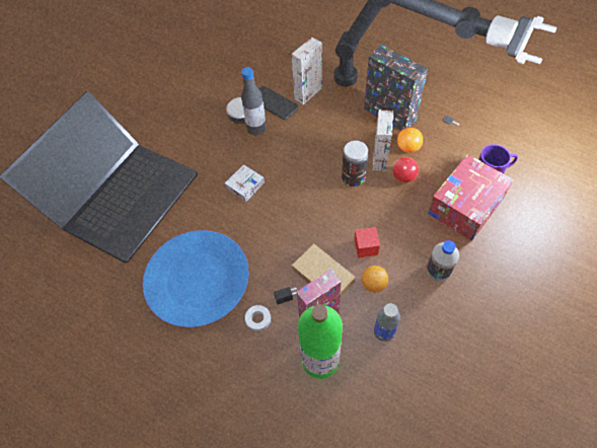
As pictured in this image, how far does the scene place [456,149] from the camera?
5.012ft

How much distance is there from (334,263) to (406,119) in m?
0.509

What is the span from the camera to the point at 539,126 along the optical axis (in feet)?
5.120

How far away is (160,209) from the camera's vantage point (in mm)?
1448

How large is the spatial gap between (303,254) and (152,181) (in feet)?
1.645

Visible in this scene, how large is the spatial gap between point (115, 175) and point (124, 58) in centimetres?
51.2

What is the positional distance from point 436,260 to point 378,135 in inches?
14.49

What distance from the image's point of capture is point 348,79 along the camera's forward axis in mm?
1646

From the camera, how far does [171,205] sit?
1456 mm

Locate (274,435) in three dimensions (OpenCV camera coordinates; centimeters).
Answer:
(-5.2, 46.3, 114.7)

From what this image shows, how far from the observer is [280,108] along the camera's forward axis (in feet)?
5.337

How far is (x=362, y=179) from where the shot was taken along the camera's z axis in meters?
1.454

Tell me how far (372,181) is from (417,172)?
12.9cm

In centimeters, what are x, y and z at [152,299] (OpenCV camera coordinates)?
(-36.2, 18.8, 130.3)

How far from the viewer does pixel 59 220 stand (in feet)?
4.665

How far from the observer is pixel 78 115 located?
1.439 metres

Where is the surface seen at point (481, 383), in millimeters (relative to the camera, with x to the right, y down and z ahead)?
(421, 366, 1182)
